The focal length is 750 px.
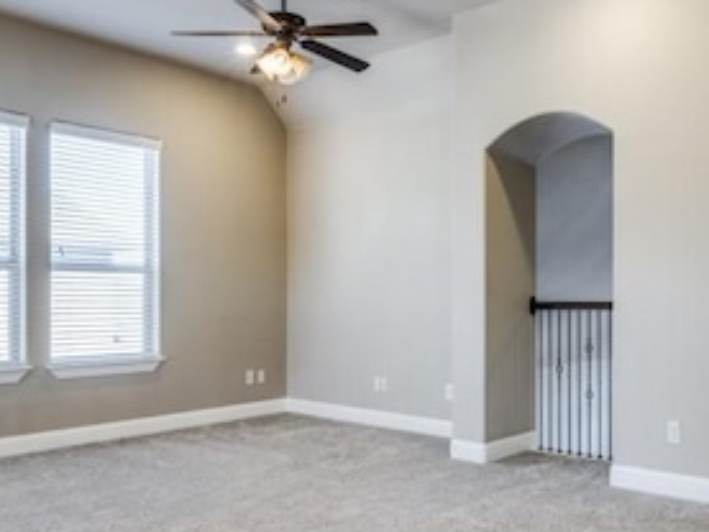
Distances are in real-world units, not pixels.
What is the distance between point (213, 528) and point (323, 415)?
329 centimetres

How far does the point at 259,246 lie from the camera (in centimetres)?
740

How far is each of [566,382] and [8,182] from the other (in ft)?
14.1

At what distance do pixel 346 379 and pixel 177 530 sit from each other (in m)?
3.22

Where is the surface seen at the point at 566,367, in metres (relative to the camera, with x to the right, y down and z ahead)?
(1.62, 0.77, 5.46)

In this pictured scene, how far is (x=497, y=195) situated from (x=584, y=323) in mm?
1164

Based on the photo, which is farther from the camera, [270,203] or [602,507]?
[270,203]

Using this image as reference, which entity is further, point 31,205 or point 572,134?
point 31,205

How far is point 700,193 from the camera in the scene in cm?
387

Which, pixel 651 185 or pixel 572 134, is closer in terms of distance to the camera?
pixel 651 185

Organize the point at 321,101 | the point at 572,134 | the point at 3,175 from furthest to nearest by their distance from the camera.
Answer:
the point at 321,101, the point at 3,175, the point at 572,134

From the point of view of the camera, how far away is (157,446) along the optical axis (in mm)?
5996

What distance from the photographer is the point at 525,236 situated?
5.37 metres

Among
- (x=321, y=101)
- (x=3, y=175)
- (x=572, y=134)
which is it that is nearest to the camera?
(x=572, y=134)

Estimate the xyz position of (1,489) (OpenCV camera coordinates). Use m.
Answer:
(-2.01, 1.34, 4.85)

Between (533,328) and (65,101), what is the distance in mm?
3903

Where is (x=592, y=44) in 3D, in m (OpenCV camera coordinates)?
(1.45, -1.34, 4.44)

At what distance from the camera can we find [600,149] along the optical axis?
25.7 ft

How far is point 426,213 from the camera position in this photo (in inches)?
248

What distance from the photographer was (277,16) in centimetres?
439

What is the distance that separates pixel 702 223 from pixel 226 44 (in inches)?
158

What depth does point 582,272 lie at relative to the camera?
9130 mm

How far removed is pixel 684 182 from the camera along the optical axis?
3.94m
